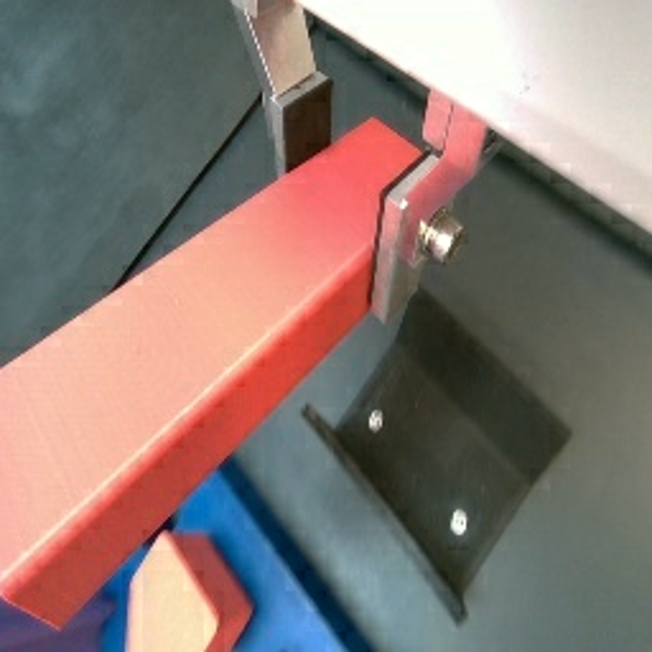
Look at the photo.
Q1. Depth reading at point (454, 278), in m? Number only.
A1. 0.319

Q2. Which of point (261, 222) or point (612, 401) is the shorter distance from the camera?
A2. point (261, 222)

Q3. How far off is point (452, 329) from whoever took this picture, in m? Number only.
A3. 0.273

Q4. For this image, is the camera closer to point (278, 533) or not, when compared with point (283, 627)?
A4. no

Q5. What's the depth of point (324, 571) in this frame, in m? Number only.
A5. 0.289

